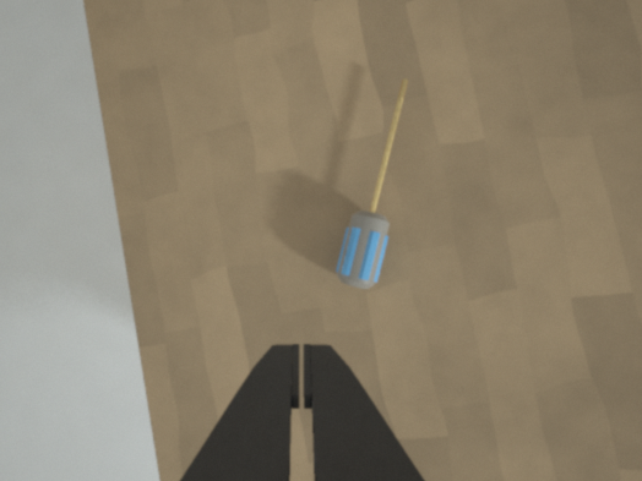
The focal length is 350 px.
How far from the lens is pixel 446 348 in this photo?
0.20 meters

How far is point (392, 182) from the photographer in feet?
0.68

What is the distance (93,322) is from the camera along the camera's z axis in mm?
1004

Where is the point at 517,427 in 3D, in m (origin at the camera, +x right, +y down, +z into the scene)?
(0.105, 0.101, 0.193)

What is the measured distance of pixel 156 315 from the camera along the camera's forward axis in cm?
21.7

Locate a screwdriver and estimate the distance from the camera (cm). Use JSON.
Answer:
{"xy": [368, 228], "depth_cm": 18.6}

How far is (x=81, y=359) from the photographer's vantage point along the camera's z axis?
3.284 ft

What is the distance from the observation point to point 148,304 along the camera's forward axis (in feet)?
0.71

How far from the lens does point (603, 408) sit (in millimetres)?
190

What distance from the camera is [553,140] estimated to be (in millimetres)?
201

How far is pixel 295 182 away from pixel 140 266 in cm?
11.5

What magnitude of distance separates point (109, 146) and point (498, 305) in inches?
10.17

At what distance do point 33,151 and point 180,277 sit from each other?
121.7cm

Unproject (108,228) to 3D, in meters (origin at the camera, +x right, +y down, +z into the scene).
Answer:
(-0.647, -0.036, 1.017)

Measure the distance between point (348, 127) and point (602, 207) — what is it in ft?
0.46
